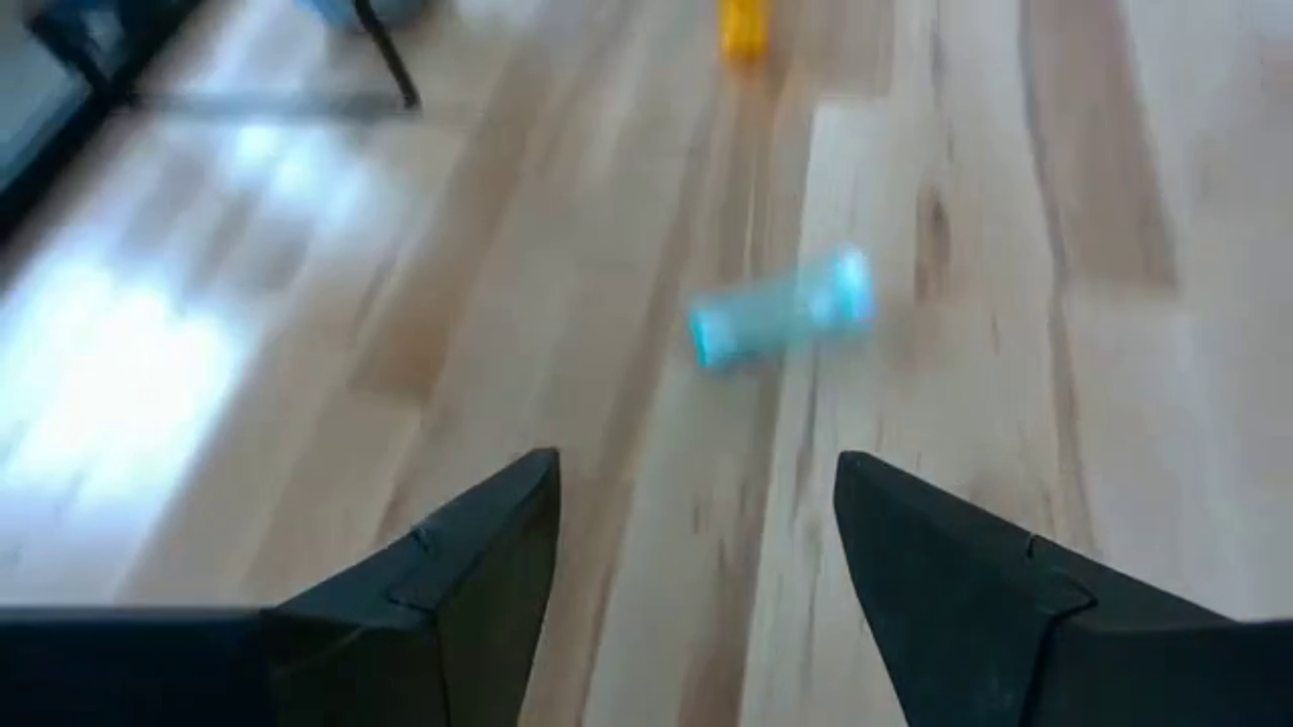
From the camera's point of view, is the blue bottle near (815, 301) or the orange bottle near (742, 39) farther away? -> orange bottle
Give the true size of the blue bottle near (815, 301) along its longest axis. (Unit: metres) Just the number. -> 0.063
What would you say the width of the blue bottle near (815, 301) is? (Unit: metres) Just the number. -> 0.023
